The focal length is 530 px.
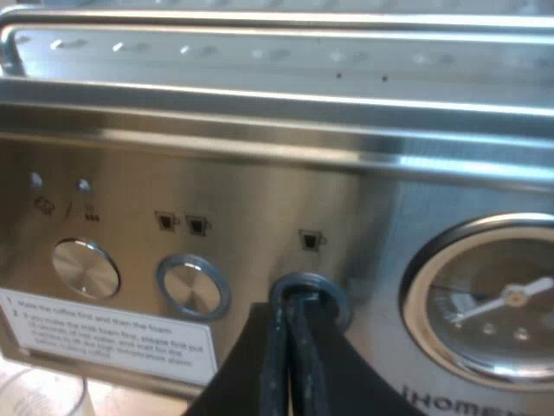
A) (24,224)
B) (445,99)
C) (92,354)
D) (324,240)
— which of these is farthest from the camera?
(92,354)

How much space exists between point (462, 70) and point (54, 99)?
0.278 ft

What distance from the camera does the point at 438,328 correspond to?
121 mm

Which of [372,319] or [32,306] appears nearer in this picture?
[372,319]

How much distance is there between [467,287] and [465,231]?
16 millimetres

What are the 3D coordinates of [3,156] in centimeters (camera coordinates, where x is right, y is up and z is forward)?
(-6.6, 1.4, 12.6)

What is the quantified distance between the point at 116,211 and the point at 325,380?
7.0 cm

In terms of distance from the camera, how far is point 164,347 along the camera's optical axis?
14.9cm

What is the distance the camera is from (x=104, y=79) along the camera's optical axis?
0.370 ft

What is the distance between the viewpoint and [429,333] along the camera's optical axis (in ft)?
0.398

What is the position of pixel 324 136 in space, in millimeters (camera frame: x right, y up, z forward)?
(8, 16, 102)

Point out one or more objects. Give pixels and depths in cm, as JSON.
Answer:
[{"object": "ringed button", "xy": [310, 293], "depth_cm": 12.3}, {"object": "white instruction label", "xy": [104, 341], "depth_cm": 15.5}, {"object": "pressure gauge", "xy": [506, 303], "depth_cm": 11.4}]

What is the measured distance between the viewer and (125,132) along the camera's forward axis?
0.371 ft

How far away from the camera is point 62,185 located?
12.6 centimetres

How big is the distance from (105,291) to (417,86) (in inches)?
3.76

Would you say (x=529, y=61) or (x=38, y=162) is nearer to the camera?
(x=529, y=61)

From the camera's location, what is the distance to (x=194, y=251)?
0.416ft

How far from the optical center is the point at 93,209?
127 mm
